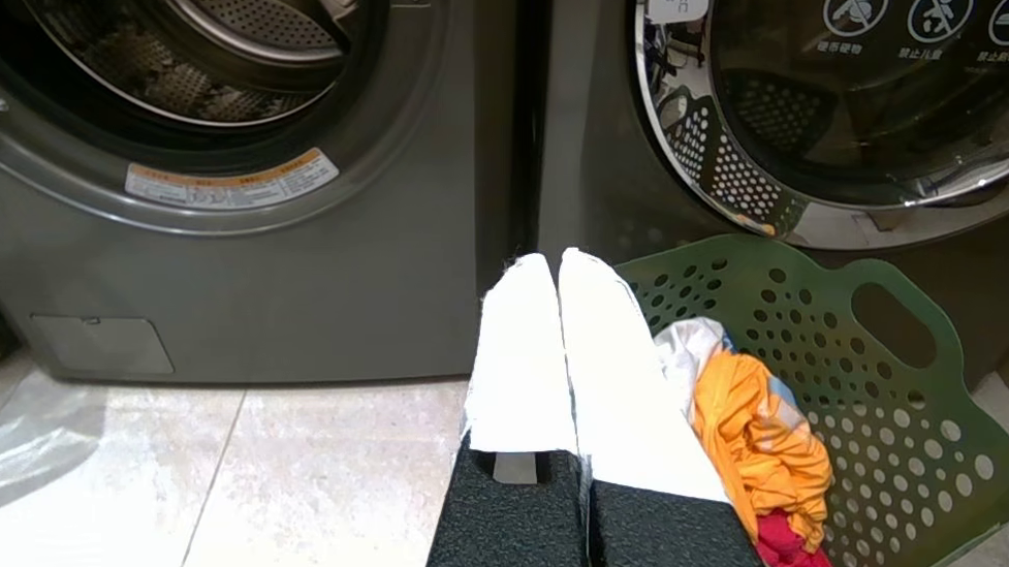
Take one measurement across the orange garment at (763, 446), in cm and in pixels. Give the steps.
Real size ~ 26.0 cm
Edge pixels: (714, 352), (816, 548)
Size in pixels = sqrt((816 - 714)**2 + (548 - 352)**2) = 221 px
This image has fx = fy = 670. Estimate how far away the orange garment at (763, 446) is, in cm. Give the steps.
Depth = focal length * real size / size in pixels = 670 * 26.0 / 221 = 78.8 cm
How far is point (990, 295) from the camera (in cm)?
82.2
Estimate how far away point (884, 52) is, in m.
0.607
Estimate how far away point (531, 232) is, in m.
0.796
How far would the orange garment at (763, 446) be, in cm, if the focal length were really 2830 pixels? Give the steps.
Depth = focal length * real size / size in pixels = 2830 * 26.0 / 221 = 332.9 cm
